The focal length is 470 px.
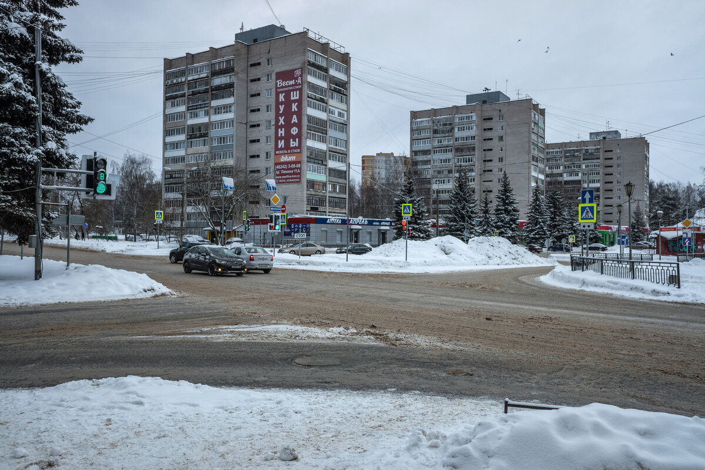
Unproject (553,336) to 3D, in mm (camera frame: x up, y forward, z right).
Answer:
(-1952, 8961, 3843)

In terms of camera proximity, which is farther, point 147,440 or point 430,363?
point 430,363

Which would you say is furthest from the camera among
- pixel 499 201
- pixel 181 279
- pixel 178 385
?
pixel 499 201

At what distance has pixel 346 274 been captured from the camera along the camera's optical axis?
26.8 metres

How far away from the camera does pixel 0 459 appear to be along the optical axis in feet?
11.6

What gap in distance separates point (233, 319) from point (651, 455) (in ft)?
30.3

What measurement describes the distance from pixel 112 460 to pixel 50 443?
0.69 metres

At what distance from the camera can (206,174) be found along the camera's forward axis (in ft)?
187

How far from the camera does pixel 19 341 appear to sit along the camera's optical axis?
8344 mm

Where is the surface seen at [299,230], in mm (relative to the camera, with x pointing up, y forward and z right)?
(728, 68188, -7663)

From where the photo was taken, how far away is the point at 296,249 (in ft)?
159

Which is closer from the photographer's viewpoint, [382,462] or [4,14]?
[382,462]

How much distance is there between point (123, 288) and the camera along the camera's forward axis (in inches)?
606

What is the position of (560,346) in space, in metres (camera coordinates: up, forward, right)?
(-1.93, 8.06, 3.59)

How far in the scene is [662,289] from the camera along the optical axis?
1658 centimetres

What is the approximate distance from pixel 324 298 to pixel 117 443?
440 inches

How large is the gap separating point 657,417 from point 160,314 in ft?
36.1

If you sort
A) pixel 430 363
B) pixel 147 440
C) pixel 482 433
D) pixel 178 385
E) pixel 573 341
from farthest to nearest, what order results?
pixel 573 341 > pixel 430 363 > pixel 178 385 > pixel 147 440 > pixel 482 433

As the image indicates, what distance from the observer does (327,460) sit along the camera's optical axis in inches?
142

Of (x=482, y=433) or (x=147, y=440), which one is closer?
(x=482, y=433)

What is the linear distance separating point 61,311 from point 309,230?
5615cm

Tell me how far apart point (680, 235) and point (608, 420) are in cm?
4985

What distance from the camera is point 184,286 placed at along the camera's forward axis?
60.6 feet
